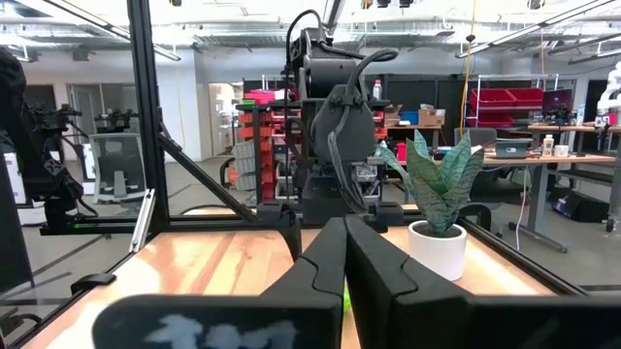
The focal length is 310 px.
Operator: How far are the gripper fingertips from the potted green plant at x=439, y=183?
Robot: 0.412 metres
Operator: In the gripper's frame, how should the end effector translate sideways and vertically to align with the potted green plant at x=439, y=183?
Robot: right 0.183 metres / down 0.124 metres
